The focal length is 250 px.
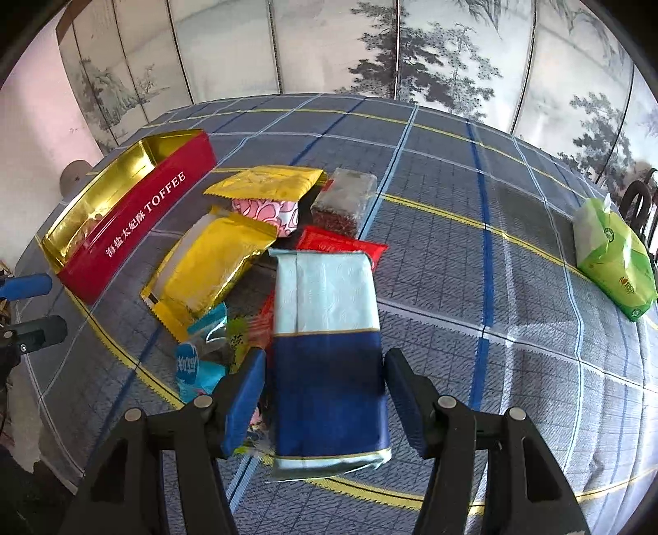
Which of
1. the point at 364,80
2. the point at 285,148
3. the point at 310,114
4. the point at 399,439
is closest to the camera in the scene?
the point at 399,439

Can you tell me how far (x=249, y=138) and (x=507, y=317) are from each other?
37.4 cm

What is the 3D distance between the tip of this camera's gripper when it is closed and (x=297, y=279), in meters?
0.042

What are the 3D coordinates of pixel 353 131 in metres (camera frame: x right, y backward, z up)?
(0.041, -0.303, 0.212)

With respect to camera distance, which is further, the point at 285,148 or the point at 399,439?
the point at 285,148

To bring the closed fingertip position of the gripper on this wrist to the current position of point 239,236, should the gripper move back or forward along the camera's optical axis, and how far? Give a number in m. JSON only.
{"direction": "forward", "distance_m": 0.036}

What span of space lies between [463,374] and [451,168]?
9.27 inches

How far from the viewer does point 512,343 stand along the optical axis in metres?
0.133

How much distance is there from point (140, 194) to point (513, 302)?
339 millimetres

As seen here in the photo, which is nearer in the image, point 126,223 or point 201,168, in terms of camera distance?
point 126,223

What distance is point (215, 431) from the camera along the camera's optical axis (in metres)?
0.064

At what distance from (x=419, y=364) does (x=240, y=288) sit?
125 mm

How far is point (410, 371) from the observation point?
9.3 centimetres

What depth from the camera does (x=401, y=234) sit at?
0.190 meters

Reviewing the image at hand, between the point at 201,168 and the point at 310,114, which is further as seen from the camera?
the point at 310,114

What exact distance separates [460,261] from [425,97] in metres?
0.876

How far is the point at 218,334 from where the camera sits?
127 millimetres

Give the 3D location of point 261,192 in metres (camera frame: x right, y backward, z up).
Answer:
(-0.043, -0.163, 0.064)

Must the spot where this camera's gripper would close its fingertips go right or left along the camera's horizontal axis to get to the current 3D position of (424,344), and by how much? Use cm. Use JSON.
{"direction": "right", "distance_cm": 5.9}

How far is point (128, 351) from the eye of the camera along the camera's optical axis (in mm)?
141

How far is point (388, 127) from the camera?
311 mm

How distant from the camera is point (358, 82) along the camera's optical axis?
718 millimetres

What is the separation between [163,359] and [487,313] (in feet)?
0.726

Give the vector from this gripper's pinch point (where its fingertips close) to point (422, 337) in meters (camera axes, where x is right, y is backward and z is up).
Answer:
(0.059, -0.014, 0.005)

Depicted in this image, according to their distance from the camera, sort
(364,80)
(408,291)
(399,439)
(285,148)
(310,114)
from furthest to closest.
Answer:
(364,80) > (310,114) > (285,148) > (408,291) > (399,439)

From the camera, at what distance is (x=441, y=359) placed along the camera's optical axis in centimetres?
13.5

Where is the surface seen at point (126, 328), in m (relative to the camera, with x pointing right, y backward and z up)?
(-0.156, -0.152, -0.034)
